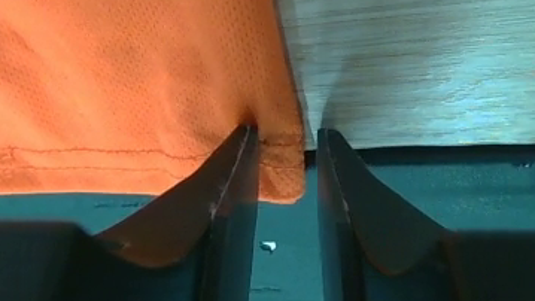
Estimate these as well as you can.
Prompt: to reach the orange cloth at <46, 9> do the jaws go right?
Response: no

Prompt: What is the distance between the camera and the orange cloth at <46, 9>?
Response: about 13.6 centimetres

